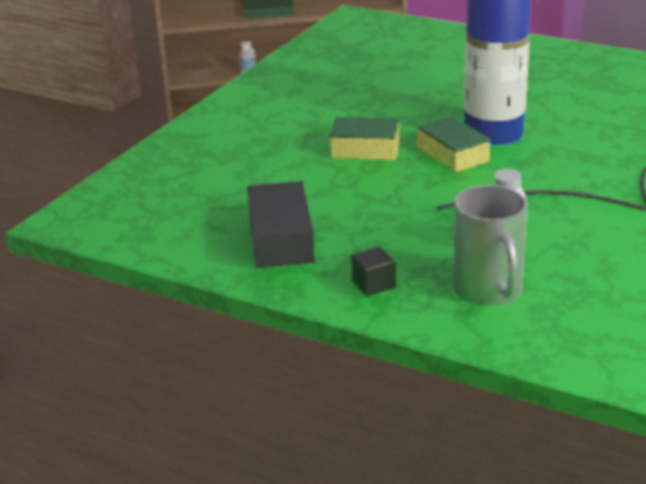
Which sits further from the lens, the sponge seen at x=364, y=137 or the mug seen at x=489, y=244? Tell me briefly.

The more distant is the sponge.

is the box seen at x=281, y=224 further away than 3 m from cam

No.

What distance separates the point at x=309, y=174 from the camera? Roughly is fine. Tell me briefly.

It's roughly 1.5 m from the lens.

